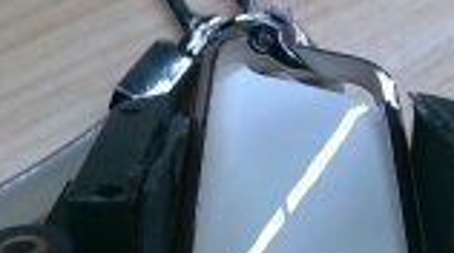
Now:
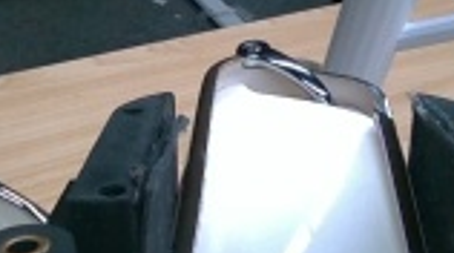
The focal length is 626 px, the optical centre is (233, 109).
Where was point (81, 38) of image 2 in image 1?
out of view
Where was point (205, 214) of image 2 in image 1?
moved
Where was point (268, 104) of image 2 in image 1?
moved
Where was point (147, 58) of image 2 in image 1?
out of view
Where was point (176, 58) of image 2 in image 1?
out of view
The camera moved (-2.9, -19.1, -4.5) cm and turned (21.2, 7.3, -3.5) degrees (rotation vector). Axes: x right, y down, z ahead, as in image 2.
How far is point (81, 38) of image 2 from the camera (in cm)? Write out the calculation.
Same point in image 1: out of view, so can't triangulate
Depth ~ 156.5 cm
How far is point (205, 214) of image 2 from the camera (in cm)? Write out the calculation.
Same point in image 1: it moved, so can't triangulate
Depth ~ 8.7 cm
